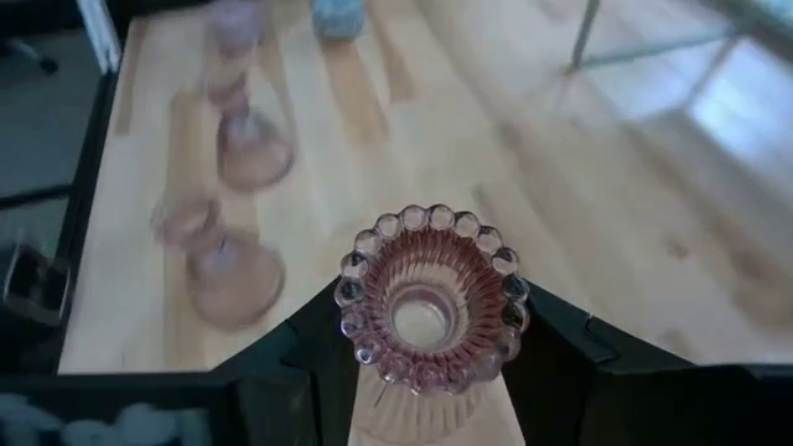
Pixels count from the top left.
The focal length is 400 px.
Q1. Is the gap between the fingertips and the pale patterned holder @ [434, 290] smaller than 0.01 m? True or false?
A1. False.

